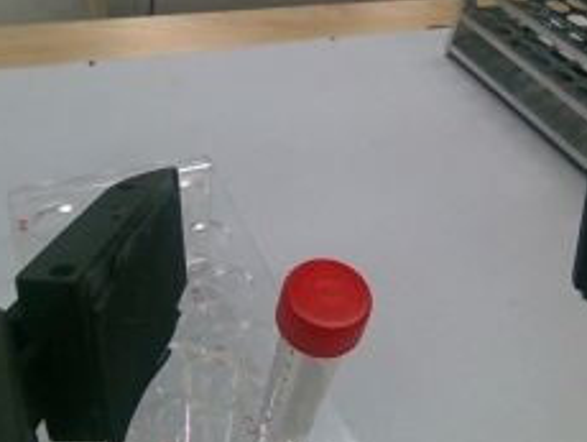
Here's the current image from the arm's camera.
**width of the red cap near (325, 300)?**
About 19 mm across.

